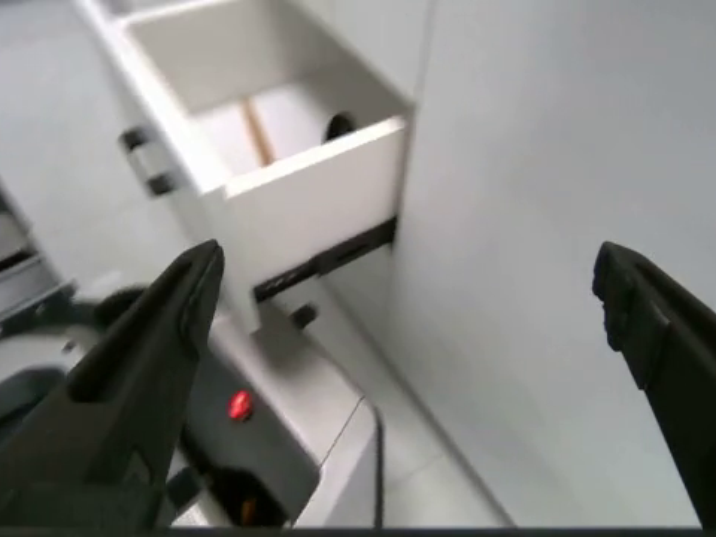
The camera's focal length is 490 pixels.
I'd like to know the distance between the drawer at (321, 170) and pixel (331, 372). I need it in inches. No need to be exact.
11 inches
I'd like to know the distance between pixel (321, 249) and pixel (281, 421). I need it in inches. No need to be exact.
8 inches
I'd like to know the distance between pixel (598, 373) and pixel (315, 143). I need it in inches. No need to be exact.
17 inches
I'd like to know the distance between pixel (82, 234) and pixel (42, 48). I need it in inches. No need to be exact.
31 inches
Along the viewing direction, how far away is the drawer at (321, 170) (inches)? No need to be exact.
Approximately 17 inches.
